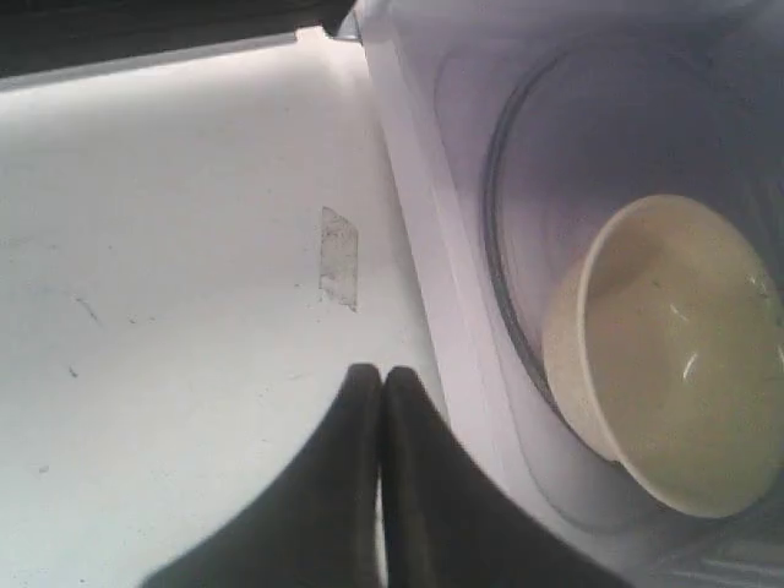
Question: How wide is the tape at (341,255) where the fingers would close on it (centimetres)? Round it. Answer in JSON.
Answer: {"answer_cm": 2}

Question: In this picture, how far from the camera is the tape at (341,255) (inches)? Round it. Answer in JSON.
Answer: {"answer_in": 12}

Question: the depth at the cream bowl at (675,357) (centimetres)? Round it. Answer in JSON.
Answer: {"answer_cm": 32}

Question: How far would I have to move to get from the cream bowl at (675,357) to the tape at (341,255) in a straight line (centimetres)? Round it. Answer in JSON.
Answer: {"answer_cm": 18}

